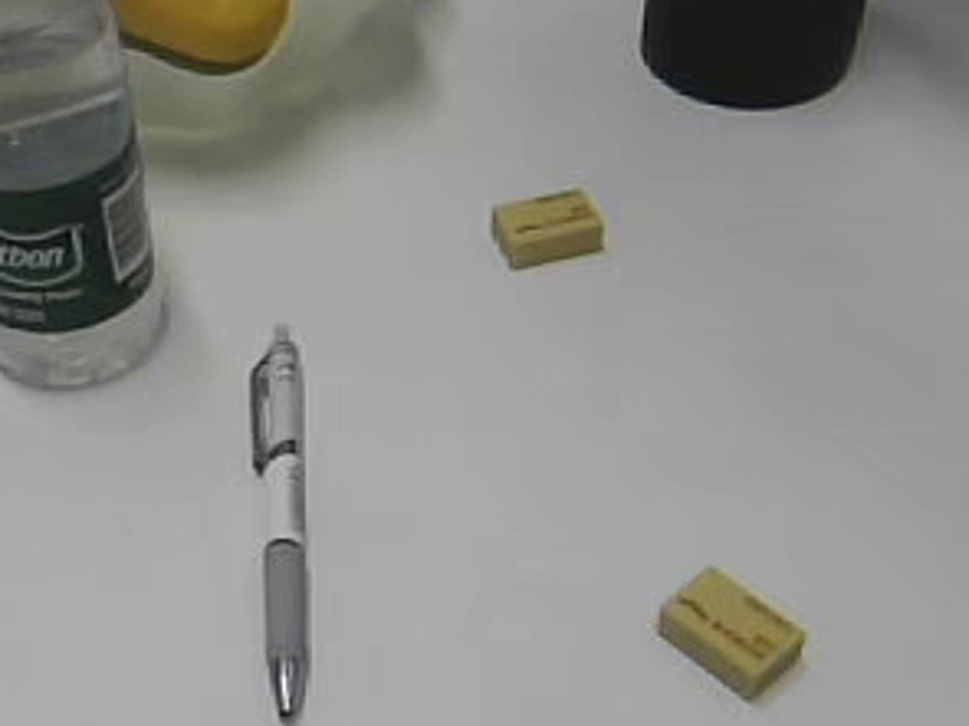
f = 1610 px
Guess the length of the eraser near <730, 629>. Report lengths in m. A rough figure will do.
0.03 m
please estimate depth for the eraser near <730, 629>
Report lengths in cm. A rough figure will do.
42 cm
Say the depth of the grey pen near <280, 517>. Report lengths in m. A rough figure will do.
0.46 m
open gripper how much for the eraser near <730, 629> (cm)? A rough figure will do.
2 cm
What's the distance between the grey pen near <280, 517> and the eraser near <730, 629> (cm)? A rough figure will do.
13 cm
